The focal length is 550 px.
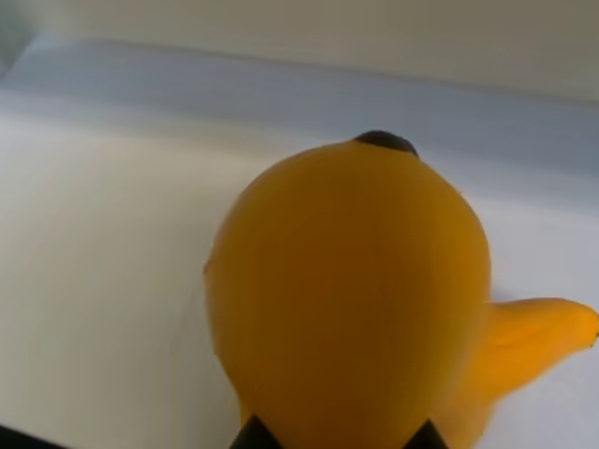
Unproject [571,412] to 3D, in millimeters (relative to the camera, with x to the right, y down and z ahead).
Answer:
(87, 61, 172)

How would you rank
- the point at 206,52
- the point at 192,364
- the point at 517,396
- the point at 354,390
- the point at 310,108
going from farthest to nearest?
1. the point at 206,52
2. the point at 310,108
3. the point at 192,364
4. the point at 517,396
5. the point at 354,390

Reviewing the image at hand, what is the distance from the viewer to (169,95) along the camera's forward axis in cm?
27.7

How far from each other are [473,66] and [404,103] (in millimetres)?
34

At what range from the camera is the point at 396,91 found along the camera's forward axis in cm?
25.8

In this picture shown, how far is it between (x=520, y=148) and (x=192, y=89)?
16.0 cm

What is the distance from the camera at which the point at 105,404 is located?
0.193 metres

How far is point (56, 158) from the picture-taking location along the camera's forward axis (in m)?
0.263

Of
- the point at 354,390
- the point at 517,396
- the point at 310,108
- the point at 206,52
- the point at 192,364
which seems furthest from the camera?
the point at 206,52

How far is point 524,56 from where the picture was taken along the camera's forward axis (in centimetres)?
23.0

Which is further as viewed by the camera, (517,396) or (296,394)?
(517,396)

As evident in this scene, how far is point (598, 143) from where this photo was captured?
8.96 inches

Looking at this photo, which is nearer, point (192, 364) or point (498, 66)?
point (192, 364)

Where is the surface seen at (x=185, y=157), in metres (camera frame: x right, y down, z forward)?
(-0.052, -0.031, 0.253)

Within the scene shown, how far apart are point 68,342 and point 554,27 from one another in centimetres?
22.6

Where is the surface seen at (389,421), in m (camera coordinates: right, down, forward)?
(0.013, 0.028, 0.076)

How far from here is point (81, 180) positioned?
0.254 metres

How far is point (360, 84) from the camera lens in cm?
26.3

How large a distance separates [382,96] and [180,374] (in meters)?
0.153

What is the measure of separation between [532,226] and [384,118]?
82mm

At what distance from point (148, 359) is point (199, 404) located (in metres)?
0.027

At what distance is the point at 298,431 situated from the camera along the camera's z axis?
72 mm

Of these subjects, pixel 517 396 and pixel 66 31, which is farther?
pixel 66 31
